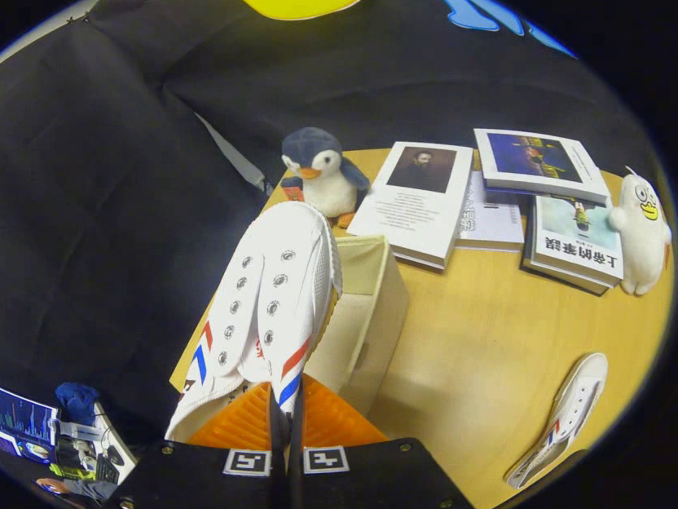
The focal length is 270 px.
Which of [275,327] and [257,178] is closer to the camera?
[275,327]

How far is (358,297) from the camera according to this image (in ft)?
1.425

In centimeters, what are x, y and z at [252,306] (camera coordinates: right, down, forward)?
(-4.5, 3.1, 13.2)

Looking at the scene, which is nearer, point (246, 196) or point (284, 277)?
point (284, 277)

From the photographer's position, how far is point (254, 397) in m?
0.100

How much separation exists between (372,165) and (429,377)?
1.793 feet

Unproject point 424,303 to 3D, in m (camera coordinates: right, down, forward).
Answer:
(0.134, 0.084, 0.394)

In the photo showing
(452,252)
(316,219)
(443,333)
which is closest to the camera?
(316,219)

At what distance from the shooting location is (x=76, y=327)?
50.8 cm

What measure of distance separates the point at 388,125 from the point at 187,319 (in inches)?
41.24

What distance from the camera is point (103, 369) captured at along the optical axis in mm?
584

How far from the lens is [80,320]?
20.65 inches

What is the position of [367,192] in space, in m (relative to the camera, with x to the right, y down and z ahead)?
(0.057, -0.136, 0.499)

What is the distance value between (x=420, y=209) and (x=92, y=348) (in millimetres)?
1055

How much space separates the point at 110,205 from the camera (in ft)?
1.962

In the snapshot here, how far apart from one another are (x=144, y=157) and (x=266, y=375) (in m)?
0.921

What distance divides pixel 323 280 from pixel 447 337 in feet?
0.986

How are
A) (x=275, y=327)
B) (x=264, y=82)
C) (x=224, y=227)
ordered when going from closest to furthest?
(x=275, y=327)
(x=264, y=82)
(x=224, y=227)

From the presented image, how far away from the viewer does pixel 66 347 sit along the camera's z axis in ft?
1.528

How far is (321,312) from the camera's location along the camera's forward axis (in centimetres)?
12.9

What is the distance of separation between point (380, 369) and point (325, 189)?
0.351 metres

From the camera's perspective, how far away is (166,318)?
0.824 metres

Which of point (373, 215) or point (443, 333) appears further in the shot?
point (373, 215)
